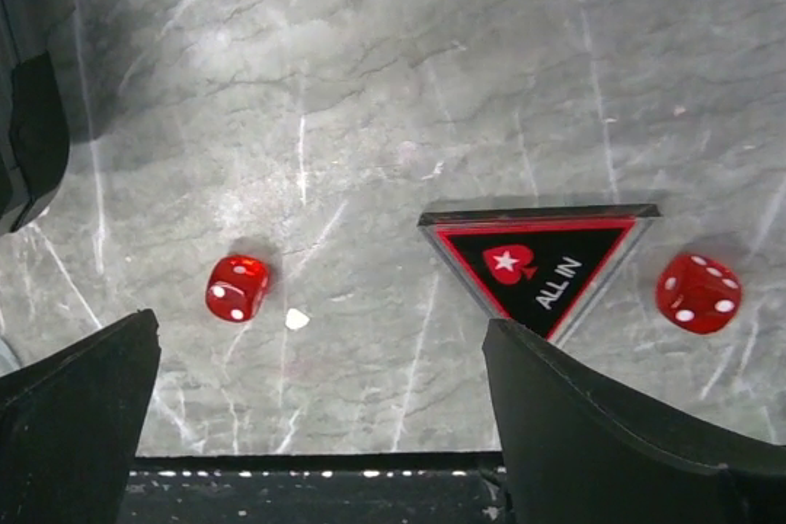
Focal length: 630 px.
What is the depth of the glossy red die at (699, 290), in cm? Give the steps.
Real size: about 2.2 cm
Endpoints: (685, 327), (712, 260)
Size in the image = sqrt((712 - 685)^2 + (327 - 260)^2) = 72 px
Depth = focal length * real size / size in the image = 630 * 2.2 / 72 = 19.2 cm
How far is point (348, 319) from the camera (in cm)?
23.6
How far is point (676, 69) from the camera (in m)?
0.17
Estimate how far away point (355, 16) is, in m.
0.18
